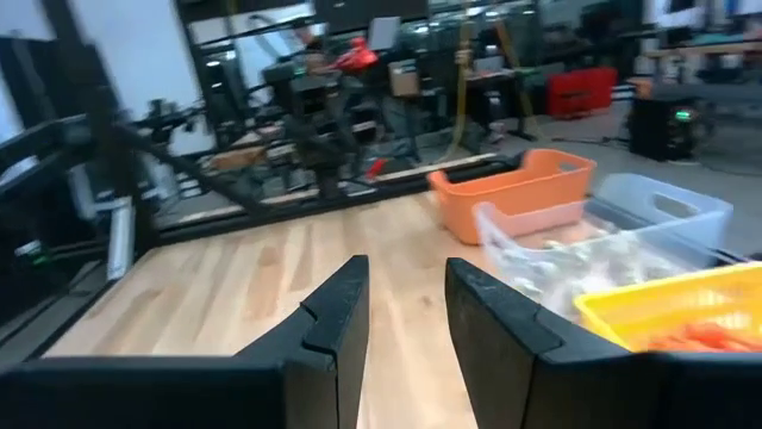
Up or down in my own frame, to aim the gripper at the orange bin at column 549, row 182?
down
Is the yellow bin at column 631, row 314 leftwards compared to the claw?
No
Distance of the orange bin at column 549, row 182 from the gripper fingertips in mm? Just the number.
435
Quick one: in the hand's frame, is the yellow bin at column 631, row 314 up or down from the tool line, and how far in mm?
118 down
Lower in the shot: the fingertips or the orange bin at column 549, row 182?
The fingertips
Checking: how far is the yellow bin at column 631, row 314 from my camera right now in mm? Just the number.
291
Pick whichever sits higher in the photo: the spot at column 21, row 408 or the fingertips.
The fingertips
